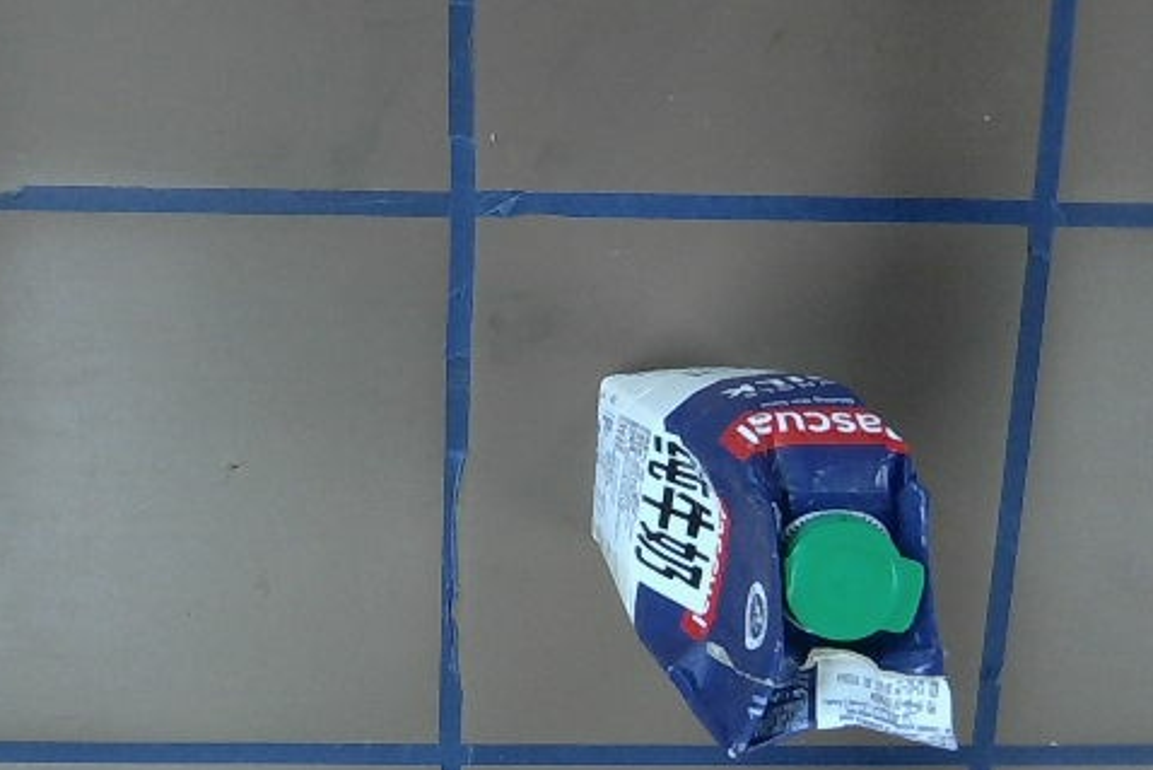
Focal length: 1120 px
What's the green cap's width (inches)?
1.4 inches
